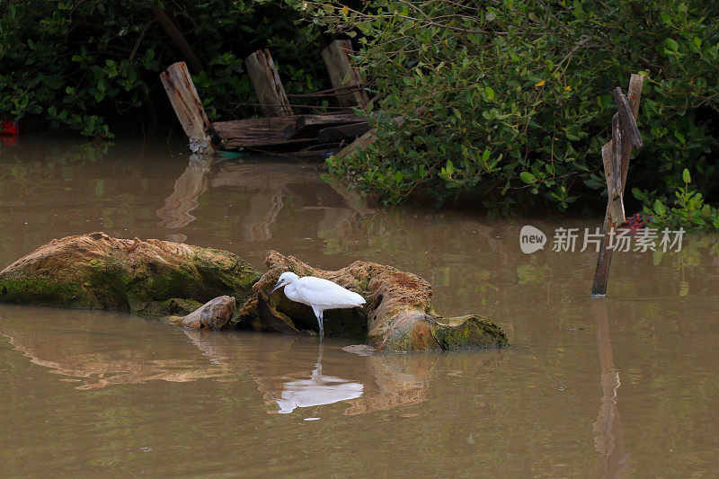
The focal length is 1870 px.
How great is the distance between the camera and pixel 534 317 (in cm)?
1354

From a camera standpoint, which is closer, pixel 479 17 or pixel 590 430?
pixel 590 430

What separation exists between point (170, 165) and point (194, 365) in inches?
705

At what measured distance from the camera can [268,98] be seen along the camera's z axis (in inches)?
1232

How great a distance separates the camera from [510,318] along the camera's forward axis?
1357cm

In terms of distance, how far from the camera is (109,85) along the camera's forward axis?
3316 cm

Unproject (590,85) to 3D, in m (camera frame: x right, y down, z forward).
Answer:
(2.44, -1.62, 19.69)

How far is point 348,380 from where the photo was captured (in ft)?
34.8

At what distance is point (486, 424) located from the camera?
355 inches

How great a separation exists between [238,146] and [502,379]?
20.2 meters

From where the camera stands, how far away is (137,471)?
7.87 meters

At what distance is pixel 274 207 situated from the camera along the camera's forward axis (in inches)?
888

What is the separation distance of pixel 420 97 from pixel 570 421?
35.4 feet

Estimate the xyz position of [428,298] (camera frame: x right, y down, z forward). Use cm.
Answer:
(46, 40, 1255)

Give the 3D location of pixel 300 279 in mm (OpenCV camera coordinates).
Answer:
(-392, 263, 12437)

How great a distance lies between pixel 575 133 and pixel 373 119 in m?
3.22

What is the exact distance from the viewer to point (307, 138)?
30297mm

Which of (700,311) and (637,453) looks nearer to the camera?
(637,453)

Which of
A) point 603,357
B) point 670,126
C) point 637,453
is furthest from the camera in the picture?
point 670,126

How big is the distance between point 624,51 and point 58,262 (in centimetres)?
740

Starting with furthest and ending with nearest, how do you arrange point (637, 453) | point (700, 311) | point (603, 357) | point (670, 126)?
point (670, 126) > point (700, 311) > point (603, 357) > point (637, 453)

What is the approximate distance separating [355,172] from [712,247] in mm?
7363
